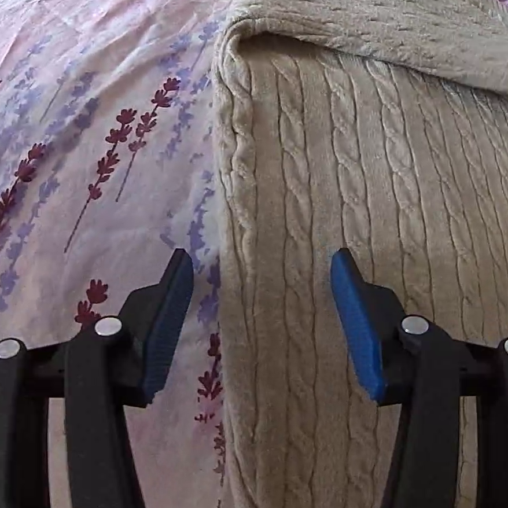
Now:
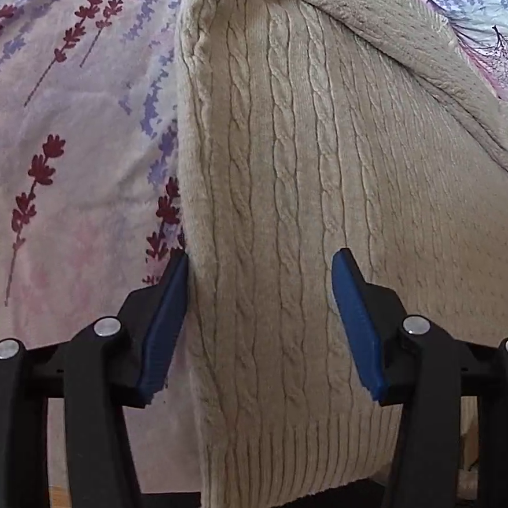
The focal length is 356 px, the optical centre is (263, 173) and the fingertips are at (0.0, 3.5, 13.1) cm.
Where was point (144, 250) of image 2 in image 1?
[196, 390]
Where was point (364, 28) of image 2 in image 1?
[436, 63]
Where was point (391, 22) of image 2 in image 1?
[469, 47]
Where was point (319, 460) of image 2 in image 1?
out of view
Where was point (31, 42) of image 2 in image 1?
[65, 181]
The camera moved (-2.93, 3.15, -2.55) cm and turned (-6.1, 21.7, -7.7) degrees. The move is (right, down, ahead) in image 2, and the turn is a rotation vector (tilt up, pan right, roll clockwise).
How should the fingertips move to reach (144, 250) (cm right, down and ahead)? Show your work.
Match in image 1: (196, 390)
Lens distortion: noticeable, but triangulation still works here
With the camera's turn undone = (196, 390) rotated by (6.1, -21.7, 7.7) degrees = (16, 351)
Parallax in x = 16 - 144 = -128 px
Pixels from centre = 16 - 263 = -247 px
Depth = (focal length * move right - pixels from centre * move ahead) / parallax = (356 * (-2.93) - (-247) * (-2.55)) / (-128) = (-1043.08 - 629.85) / (-128) = -1672.93 / (-128) = 13.1 cm
Right of the camera: about -4.6 cm
Down from the camera: about 3.0 cm
Offset = (right, down, depth) - fingertips = (-4.6, 3.0, 13.1) - (0.0, 3.5, 13.1) = (-4.6, -0.5, 0.0) cm
Between the fingers? maybe
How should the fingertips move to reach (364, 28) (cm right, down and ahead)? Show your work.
Match in image 1: (436, 63)
Lens distortion: too large to triangulate
Depth: about 24.4 cm
Right of the camera: about 7.6 cm
Down from the camera: about -10.9 cm
Offset = (right, down, depth) - fingertips = (7.6, -10.9, 24.4) - (0.0, 3.5, 13.1) = (7.6, -14.4, 11.3) cm
Between the fingers? no
